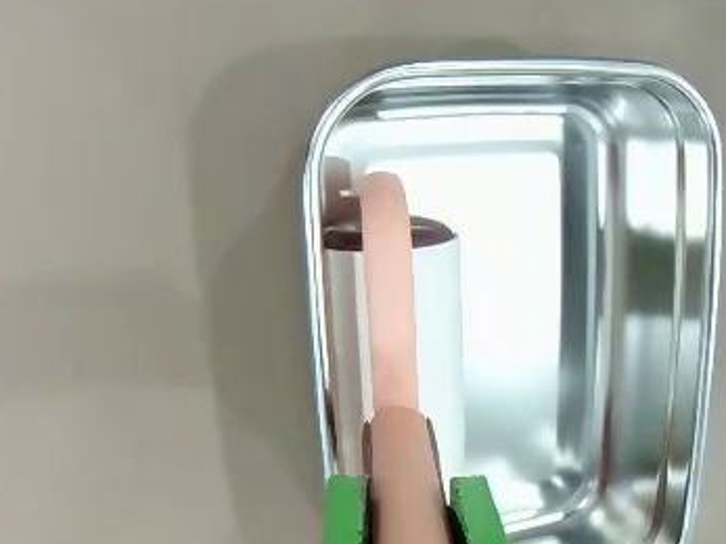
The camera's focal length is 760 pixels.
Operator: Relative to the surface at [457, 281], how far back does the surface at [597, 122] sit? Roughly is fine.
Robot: Estimated 4 centimeters.
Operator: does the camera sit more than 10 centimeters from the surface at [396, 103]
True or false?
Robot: True.
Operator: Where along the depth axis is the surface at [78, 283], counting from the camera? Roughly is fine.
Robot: The surface at [78, 283] sits about 23 centimeters away.
